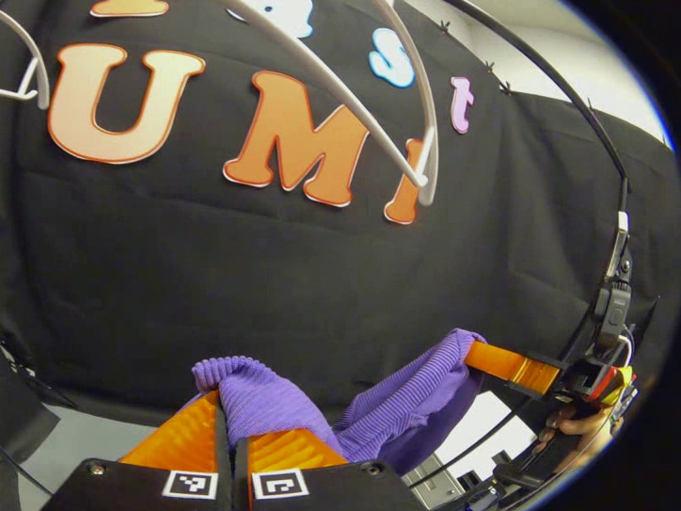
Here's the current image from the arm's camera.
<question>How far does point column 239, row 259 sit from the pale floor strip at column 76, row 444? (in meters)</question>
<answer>0.997</answer>
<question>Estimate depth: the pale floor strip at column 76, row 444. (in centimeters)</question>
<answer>54.3</answer>
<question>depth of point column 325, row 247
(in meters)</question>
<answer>0.866</answer>
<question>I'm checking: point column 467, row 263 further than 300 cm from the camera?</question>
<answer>No</answer>
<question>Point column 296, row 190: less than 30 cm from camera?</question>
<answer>No</answer>
